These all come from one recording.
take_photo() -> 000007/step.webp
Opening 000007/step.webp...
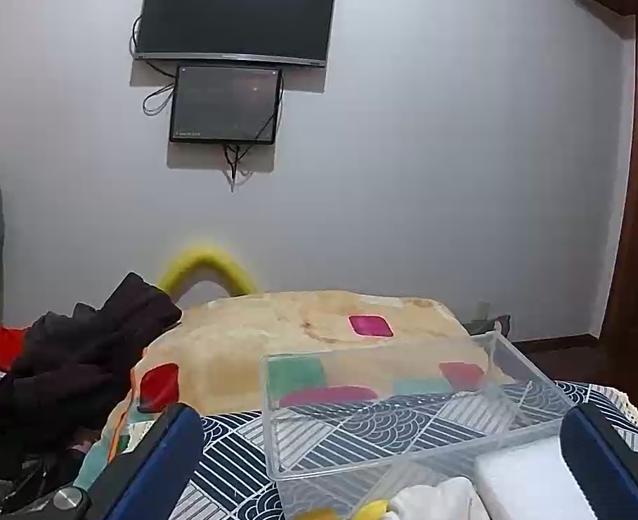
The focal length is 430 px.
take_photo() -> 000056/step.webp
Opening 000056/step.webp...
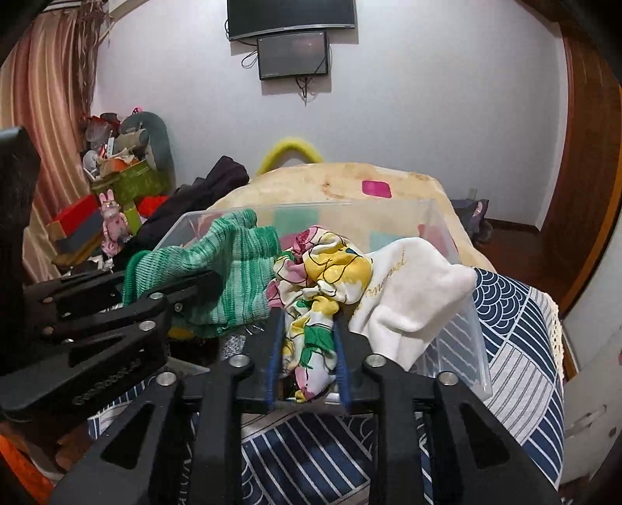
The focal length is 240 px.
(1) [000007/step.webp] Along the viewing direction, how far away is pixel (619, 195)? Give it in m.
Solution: 1.96 m
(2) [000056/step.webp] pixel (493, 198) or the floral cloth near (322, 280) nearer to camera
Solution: the floral cloth near (322, 280)
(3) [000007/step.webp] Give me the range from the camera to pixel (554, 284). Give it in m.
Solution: 2.05 m
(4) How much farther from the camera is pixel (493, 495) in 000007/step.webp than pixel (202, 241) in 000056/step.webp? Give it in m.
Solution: 0.11 m
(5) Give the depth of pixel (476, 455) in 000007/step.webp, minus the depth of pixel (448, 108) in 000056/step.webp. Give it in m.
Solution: -0.77 m
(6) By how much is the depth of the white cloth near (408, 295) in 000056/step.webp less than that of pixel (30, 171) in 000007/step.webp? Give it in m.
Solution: 1.30 m
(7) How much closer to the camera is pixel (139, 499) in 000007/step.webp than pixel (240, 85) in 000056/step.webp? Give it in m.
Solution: 1.08 m
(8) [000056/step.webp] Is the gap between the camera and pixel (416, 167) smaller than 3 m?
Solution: yes
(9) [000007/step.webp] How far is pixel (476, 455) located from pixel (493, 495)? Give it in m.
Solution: 0.04 m
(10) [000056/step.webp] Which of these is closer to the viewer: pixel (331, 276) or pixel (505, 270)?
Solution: pixel (331, 276)
